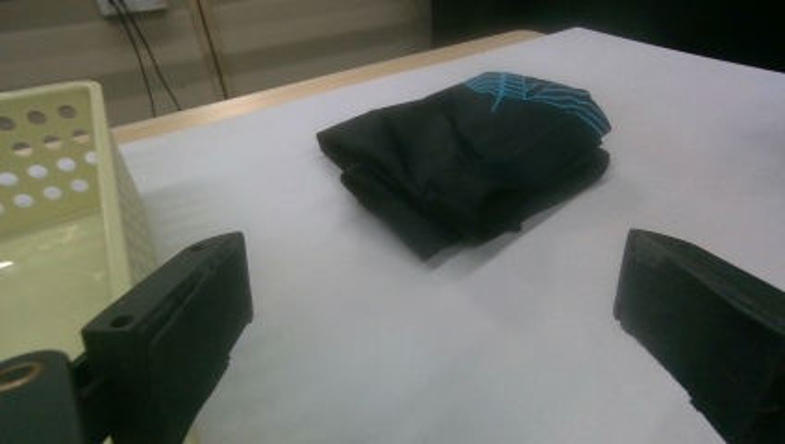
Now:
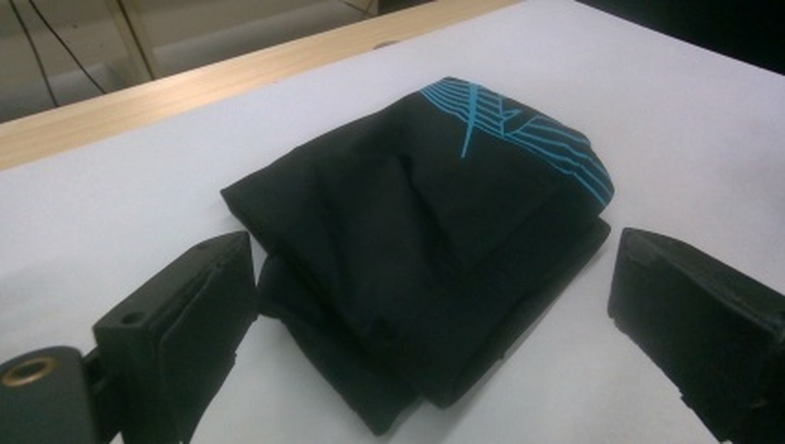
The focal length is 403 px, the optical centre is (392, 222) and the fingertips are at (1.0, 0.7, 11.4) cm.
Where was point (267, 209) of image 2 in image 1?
[351, 139]
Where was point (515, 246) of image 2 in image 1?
[530, 156]
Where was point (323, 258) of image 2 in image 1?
[390, 159]
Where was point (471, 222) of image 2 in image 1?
[498, 145]
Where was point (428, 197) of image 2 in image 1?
[468, 135]
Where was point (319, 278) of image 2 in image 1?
[388, 168]
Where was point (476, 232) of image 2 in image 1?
[502, 150]
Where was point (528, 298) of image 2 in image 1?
[541, 191]
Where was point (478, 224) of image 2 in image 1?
[503, 146]
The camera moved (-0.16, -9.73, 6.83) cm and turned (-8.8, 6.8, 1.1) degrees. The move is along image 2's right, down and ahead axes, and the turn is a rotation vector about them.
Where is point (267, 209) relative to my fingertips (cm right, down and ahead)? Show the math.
Match in image 1: (351, 139)
Lens distortion: small
Corrected for the turn = (351, 139) rotated by (8.8, -6.8, -1.1) degrees = (296, 71)
Shift in y = 71 - 209 = -138 px
Pixels from centre = 71 - 222 = -151 px
Depth = (focal length · move down - pixels from centre · move ahead) / shift = (403 · (-9.73) - (-151) · 6.83) / (-138) = (-3921.19 - (-1031.33)) / (-138) = -2889.86 / (-138) = 20.9 cm
Right of the camera = (x - centre x) · depth / focal length = (267 - 392) · 20.9 / 403 = -6.5 cm
Down from the camera = (y - centre y) · depth / focal length = (209 - 222) · 20.9 / 403 = -0.7 cm
Offset = (right, down, depth) - fingertips = (-6.5, -0.7, 20.9) - (1.0, 0.7, 11.4) = (-7.5, -1.4, 9.5) cm
Between the fingers? no
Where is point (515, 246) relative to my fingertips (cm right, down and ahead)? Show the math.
Match in image 1: (530, 156)
Lens distortion: small
Corrected for the turn = (530, 156) rotated by (8.8, -6.8, -1.1) degrees = (481, 91)
Shift in y = 91 - 246 = -155 px
Pixels from centre = 91 - 222 = -131 px
Depth = (focal length · move down - pixels from centre · move ahead) / shift = (403 · (-9.73) - (-131) · 6.83) / (-155) = (-3921.19 - (-894.73)) / (-155) = -3026.46 / (-155) = 19.5 cm
Right of the camera = (x - centre x) · depth / focal length = (515 - 392) · 19.5 / 403 = 6.0 cm
Down from the camera = (y - centre y) · depth / focal length = (246 - 222) · 19.5 / 403 = 1.2 cm
Offset = (right, down, depth) - fingertips = (6.0, 1.2, 19.5) - (1.0, 0.7, 11.4) = (5.0, 0.5, 8.1) cm
Between the fingers? no
